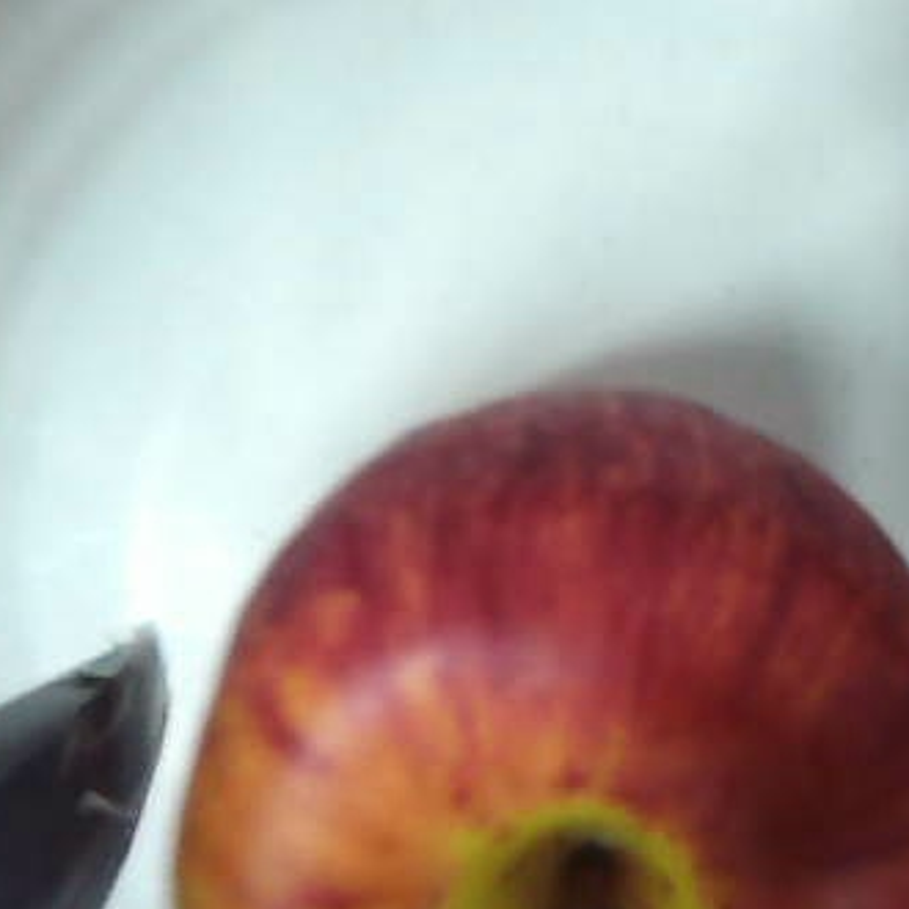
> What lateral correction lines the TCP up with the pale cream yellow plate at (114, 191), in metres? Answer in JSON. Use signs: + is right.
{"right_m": -0.057}
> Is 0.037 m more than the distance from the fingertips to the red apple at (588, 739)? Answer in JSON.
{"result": false}
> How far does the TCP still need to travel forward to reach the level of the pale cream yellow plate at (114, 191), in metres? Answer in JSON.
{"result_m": 0.032}
